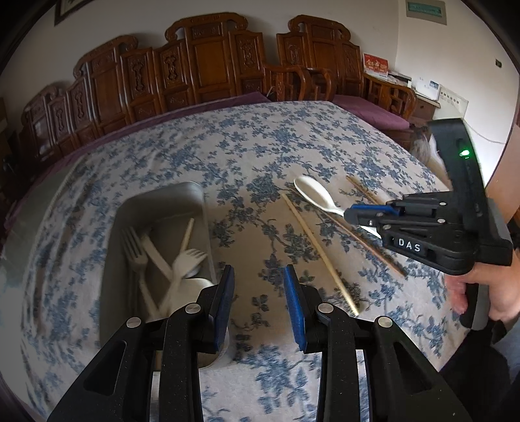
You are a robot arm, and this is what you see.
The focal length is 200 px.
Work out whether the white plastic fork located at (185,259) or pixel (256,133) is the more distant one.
Pixel (256,133).
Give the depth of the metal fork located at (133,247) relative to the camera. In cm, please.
21.2 cm.
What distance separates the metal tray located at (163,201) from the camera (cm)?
24.6 cm.
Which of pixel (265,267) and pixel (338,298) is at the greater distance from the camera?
Pixel (265,267).
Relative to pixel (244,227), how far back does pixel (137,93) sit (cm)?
63.5 cm.
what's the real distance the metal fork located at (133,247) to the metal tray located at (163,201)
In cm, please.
7.3 cm.
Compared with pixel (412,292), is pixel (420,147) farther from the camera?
Yes.
